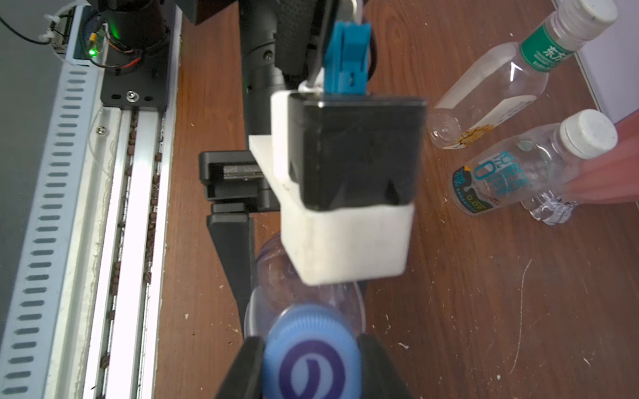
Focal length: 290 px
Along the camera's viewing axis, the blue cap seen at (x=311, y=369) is 81 millimeters out.
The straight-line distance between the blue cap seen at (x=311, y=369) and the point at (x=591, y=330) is 536 millimeters.
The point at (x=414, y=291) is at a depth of 375 millimeters.
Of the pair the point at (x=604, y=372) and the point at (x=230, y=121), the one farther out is the point at (x=604, y=372).
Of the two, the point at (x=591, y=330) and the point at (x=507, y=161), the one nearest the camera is the point at (x=507, y=161).
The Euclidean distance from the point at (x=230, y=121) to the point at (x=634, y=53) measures 670 millimeters.
